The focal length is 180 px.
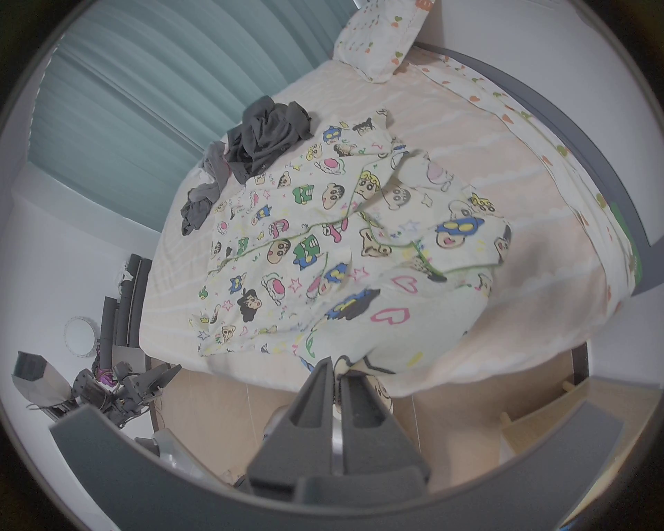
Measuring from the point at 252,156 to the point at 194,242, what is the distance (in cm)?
37.5

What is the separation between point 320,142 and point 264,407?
1.060m

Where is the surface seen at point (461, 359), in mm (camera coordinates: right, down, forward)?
(136, 98, 149)

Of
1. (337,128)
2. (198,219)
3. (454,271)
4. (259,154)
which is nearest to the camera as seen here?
(454,271)

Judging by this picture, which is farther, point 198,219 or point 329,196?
point 198,219

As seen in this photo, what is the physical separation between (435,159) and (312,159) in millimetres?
237

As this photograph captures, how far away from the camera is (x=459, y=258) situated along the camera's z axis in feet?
0.470

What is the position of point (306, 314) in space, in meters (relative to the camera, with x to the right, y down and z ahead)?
(-0.034, 0.067, 0.239)

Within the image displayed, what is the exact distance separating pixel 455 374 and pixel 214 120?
6.230 feet

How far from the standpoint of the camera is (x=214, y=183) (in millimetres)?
546

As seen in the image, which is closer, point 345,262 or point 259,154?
point 345,262

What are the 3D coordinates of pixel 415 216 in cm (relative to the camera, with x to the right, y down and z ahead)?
(11.0, -6.4, 21.8)

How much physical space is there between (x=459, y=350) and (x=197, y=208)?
0.771 meters

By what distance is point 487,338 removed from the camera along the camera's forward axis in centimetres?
14.1

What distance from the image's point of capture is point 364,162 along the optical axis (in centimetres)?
24.9

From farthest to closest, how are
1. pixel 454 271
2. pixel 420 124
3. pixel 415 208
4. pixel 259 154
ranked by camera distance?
pixel 259 154, pixel 420 124, pixel 415 208, pixel 454 271

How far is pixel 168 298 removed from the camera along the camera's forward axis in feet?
1.820

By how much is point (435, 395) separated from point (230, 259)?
27.43 inches

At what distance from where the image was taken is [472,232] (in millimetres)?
152

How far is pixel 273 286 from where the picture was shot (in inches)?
11.33

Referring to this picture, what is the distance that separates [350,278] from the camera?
0.723ft

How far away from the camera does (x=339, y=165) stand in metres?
0.289

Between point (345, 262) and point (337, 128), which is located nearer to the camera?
point (345, 262)
